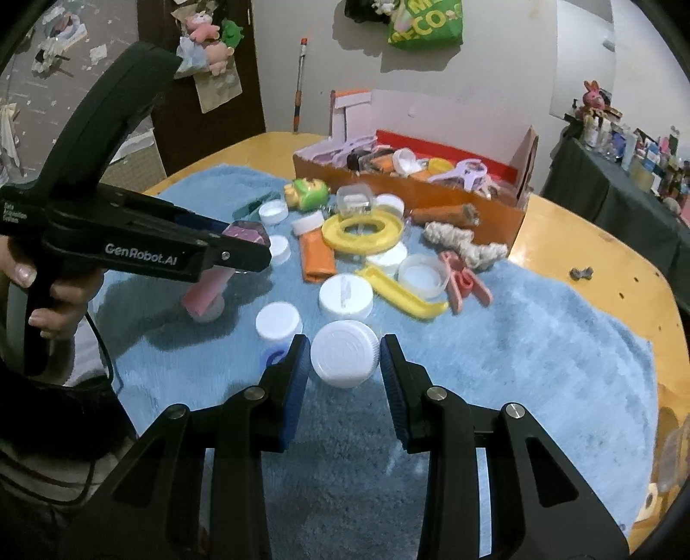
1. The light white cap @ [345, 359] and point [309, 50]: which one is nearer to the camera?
the light white cap @ [345, 359]
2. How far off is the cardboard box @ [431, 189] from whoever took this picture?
22.7 centimetres
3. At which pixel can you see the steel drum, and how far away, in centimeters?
can't see any steel drum
